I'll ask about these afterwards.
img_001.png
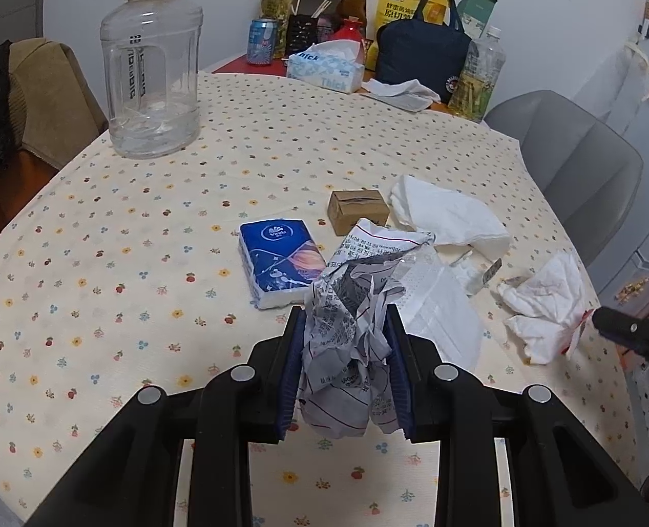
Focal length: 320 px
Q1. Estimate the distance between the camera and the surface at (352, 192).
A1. 275 mm.

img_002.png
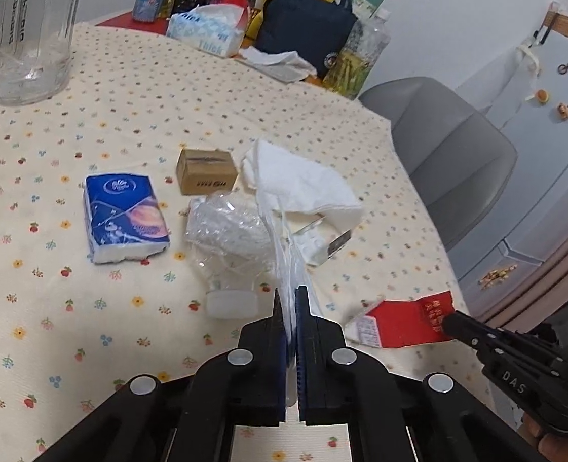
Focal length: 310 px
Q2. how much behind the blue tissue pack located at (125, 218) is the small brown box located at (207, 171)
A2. 61 mm.

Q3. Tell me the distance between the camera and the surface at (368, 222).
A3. 346 mm.

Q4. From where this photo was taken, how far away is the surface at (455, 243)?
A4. 633 mm.

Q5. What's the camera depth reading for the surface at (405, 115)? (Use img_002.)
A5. 779 mm.

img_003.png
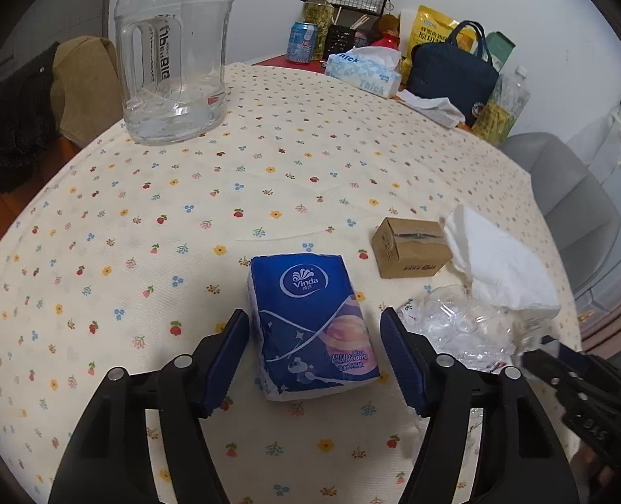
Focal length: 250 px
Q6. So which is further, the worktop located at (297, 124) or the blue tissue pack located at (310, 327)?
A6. The worktop.

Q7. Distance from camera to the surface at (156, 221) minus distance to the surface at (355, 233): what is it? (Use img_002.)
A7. -121 mm.

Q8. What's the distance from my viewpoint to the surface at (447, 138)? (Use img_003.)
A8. 355 mm.

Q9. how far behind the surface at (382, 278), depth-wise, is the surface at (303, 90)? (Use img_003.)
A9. 183 mm.

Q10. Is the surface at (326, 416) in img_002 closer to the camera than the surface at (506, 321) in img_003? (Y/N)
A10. Y.

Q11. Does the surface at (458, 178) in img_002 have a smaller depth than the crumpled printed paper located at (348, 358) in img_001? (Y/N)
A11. N.

